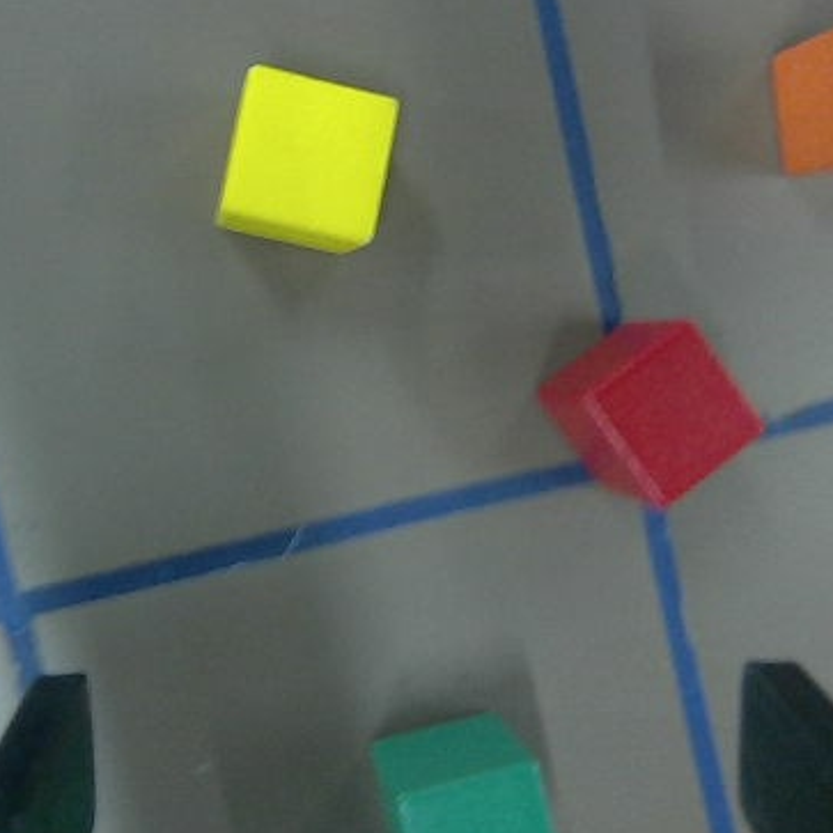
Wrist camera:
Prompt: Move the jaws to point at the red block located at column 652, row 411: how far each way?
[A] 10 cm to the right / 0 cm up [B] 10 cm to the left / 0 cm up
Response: [A]

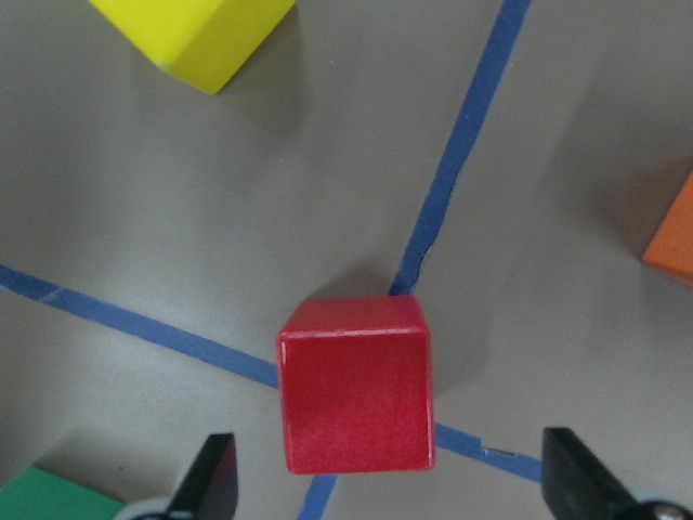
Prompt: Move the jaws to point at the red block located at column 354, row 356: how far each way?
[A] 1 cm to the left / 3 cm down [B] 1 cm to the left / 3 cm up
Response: [B]

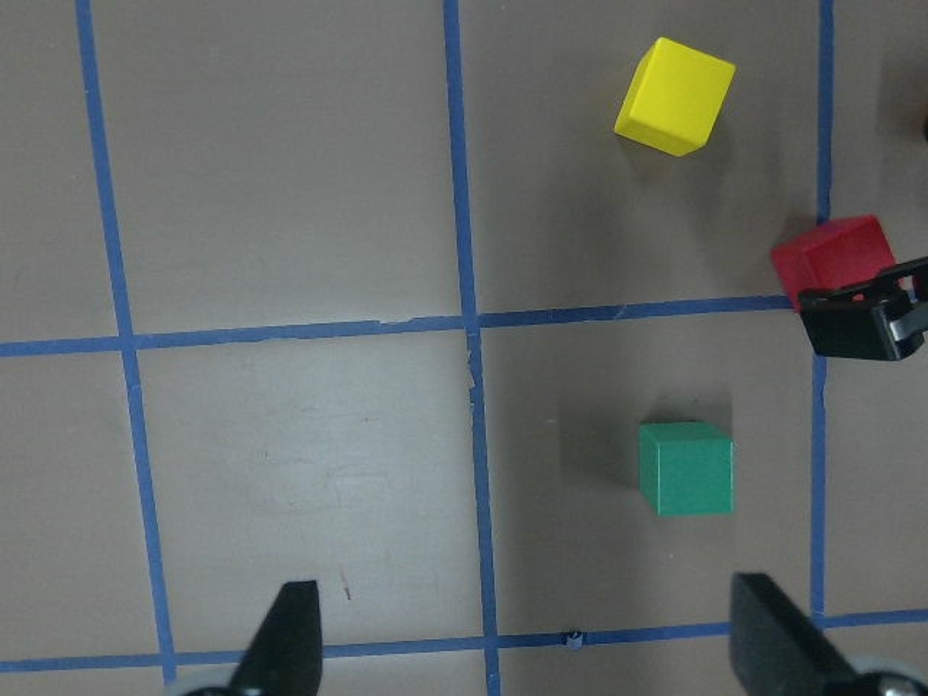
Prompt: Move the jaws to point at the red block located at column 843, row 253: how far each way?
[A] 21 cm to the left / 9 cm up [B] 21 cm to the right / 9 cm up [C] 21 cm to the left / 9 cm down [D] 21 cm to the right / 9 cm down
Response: [B]

